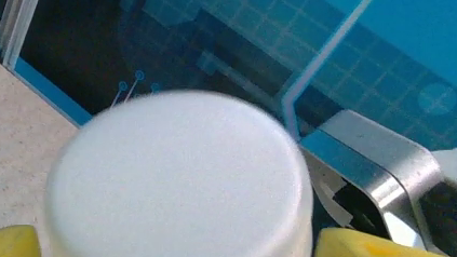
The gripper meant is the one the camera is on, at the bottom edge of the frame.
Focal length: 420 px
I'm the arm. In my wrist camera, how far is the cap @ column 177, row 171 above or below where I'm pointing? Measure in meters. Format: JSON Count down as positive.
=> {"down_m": -0.033}
